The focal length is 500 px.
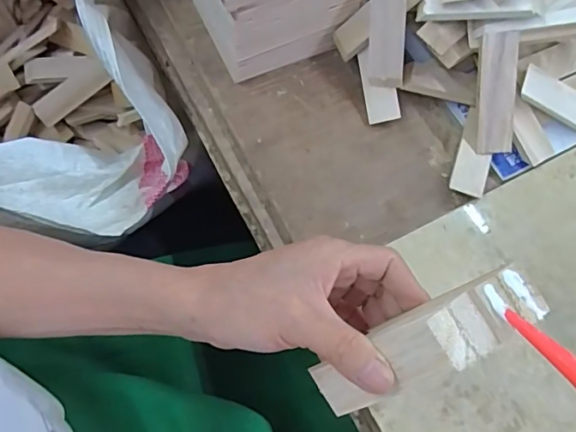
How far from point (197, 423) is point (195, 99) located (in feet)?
0.96

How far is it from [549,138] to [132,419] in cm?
42.6

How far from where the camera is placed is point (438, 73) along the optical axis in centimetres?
45.8

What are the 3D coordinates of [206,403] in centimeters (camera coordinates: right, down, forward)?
(-6.5, 14.9, 40.3)

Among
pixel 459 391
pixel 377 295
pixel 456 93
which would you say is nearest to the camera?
pixel 377 295

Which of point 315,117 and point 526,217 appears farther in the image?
point 315,117

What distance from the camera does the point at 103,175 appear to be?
1.477 ft

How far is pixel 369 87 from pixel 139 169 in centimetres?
22.5

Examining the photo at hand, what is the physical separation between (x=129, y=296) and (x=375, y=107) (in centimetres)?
28.4

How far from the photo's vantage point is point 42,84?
618 mm

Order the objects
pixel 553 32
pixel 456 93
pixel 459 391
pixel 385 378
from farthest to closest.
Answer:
pixel 456 93, pixel 553 32, pixel 459 391, pixel 385 378

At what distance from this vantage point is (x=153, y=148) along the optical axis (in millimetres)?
476

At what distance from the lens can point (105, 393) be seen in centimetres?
38.2

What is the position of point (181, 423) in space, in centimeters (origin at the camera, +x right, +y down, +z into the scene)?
(-8.1, 15.7, 38.2)

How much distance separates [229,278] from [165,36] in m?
0.34

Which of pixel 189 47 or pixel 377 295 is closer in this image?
pixel 377 295

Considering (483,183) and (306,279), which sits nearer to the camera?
(306,279)

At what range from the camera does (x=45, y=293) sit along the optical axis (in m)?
0.30

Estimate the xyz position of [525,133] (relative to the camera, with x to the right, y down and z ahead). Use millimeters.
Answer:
(208, -73, 441)

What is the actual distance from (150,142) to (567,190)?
0.38 metres

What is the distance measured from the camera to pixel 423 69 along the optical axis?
0.46m

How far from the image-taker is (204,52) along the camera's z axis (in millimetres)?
504

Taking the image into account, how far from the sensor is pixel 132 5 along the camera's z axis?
1.856 feet
